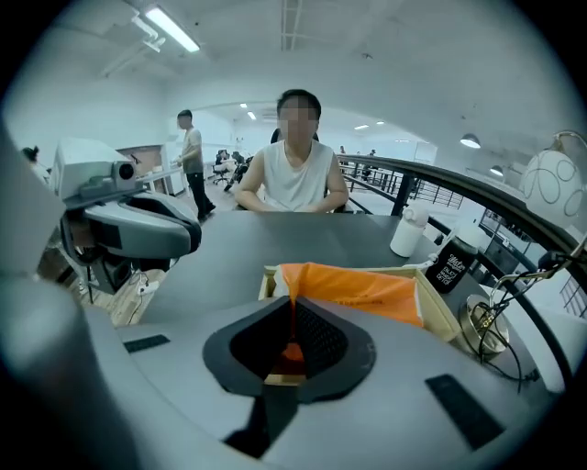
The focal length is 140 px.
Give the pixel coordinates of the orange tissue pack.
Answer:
(362, 293)

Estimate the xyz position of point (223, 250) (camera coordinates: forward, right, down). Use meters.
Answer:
(0.324, -0.178, 0.046)

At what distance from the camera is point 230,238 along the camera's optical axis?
36.9 cm

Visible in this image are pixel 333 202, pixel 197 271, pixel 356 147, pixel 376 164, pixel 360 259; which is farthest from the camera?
pixel 356 147

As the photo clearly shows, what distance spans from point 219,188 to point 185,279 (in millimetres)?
4238

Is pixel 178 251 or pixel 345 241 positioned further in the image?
pixel 345 241

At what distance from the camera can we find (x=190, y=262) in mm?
277

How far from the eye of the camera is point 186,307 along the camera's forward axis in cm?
18.7

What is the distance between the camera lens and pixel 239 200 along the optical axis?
2.183ft

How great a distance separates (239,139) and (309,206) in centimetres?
533.8

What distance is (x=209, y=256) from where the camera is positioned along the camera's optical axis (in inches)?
11.84

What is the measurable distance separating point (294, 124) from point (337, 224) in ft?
1.456

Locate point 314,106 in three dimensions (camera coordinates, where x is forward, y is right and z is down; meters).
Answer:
(0.468, 0.084, -0.528)

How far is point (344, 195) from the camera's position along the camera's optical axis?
70.1 cm

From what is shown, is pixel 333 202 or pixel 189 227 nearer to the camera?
pixel 189 227

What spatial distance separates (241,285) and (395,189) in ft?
16.238

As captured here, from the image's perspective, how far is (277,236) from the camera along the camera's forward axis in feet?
1.274

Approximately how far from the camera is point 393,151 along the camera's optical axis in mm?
3707
